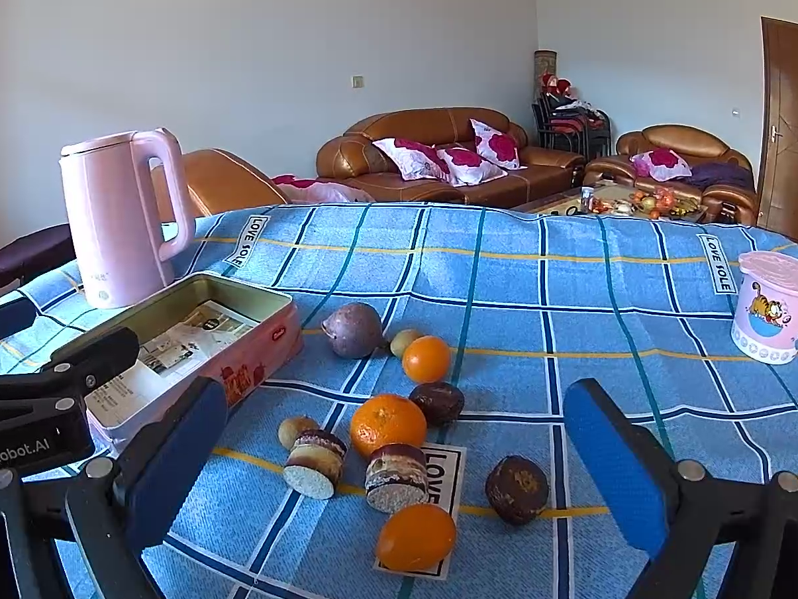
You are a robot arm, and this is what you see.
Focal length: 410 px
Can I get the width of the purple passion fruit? 0.048 metres
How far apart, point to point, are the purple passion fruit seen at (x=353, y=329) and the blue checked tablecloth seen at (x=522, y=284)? 0.204 metres
